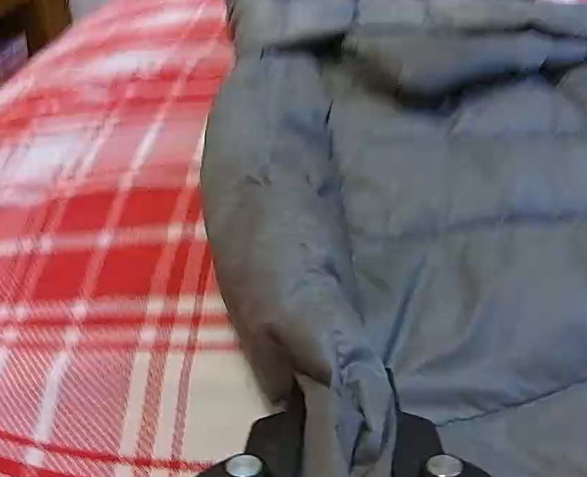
Question: Nearer to camera: the red-and-white plaid bed near (15, 275), or pixel (141, 121)?
Answer: red-and-white plaid bed near (15, 275)

Question: Is the large grey quilted jacket near (512, 204) set back farther from the camera than pixel (128, 23)?
Answer: nope

Question: In terms of distance from the camera, does pixel (29, 318) exceed pixel (177, 4)?
Answer: nope

Question: How far back from the lens is pixel (475, 195)? Answer in millimetres. Just the number.
Answer: 188

Question: Which lies at a shorter distance from the camera: pixel (529, 250) or pixel (327, 365)?
Answer: pixel (327, 365)

Question: Using depth, how far is the red-and-white plaid bed near (15, 275) from pixel (29, 318)? Answer in millimetres. Just the number.
Answer: 38

Question: how far away is pixel (141, 121) from the large grey quilted jacket near (512, 204)
Answer in millimetres. Just the number.
Answer: 255

